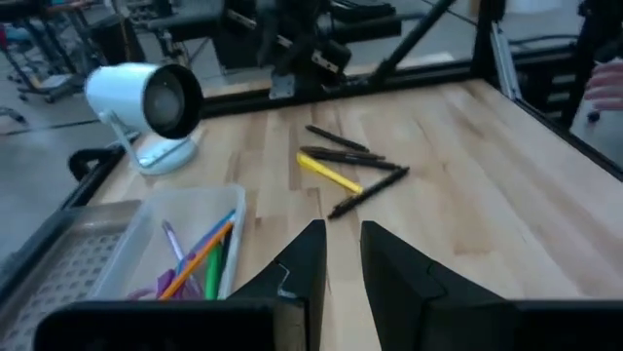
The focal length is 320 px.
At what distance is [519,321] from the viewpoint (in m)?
0.04

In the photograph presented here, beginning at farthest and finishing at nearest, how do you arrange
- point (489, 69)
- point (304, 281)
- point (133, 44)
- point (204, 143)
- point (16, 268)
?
1. point (133, 44)
2. point (489, 69)
3. point (204, 143)
4. point (16, 268)
5. point (304, 281)

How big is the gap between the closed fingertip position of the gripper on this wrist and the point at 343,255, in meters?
0.25

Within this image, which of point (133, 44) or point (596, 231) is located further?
point (133, 44)

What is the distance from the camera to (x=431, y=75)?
648 millimetres

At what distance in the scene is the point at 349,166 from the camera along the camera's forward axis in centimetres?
47.2

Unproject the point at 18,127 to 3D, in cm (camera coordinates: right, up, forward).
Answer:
(-275.5, 47.8, 291.5)

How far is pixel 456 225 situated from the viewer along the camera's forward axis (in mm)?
359

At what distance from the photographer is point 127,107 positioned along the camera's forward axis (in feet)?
1.42

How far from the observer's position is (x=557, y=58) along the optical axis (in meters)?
0.63

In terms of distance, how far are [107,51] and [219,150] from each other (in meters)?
3.63

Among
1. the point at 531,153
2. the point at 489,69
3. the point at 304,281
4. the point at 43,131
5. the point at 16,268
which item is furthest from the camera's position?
the point at 43,131

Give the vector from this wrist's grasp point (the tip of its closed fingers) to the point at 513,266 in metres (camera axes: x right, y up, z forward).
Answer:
(0.186, -0.068, 0.199)

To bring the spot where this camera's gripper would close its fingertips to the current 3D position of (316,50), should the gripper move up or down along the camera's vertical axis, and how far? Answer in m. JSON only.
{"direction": "up", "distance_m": 0.199}

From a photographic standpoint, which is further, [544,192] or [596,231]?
[544,192]

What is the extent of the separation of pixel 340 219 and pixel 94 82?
1.358 feet

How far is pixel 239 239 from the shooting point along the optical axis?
369 mm

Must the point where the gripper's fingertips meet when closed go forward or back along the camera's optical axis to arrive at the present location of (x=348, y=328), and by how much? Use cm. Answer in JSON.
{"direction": "forward", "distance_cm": 17.3}

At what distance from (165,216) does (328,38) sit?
330 mm

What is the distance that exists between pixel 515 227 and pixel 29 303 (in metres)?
0.54

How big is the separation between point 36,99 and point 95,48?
0.92m

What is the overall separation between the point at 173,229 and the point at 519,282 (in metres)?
0.39

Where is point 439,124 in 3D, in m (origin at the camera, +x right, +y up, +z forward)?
(0.210, 0.091, 0.529)

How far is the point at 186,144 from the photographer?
568mm

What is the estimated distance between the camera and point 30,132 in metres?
2.81

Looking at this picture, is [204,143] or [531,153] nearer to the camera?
[531,153]

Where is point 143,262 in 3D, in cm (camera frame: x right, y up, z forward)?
(-19.8, -9.7, 36.3)
